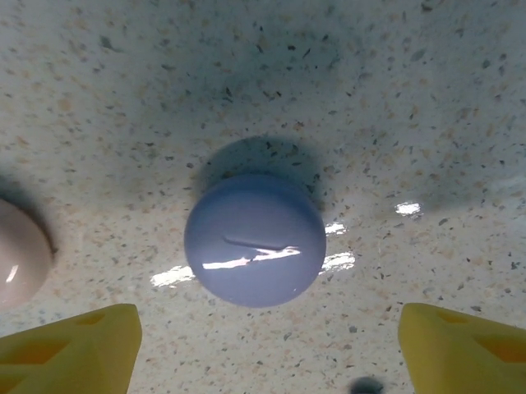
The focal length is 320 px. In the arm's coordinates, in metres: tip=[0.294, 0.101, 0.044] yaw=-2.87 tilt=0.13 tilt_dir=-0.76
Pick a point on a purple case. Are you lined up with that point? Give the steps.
Purple case: at (255, 240)
Going straight down, the gripper lands at: (272, 282)
Gap right in the image ≈ -0.006 m
Gap up in the image ≈ 0.017 m
Image right, in the arm's axes = (cos(yaw), sin(yaw)) = (cos(-2.87), sin(-2.87)) = (-0.963, -0.268)
Image up, in the arm's axes = (-sin(yaw), cos(yaw)) = (0.268, -0.963)
Move = gap right × image right + gap up × image up = -0.006 × (-0.963, -0.268) + 0.017 × (0.268, -0.963) = (0.010, -0.015) m
Target = tip + move = (0.294, 0.101) + (0.010, -0.015) = (0.304, 0.086) m
Length of the move = √(0.010² + (-0.015)²) = 0.018 m
Lined up (within 0.02 m)? 0.018 < 0.02, so yes
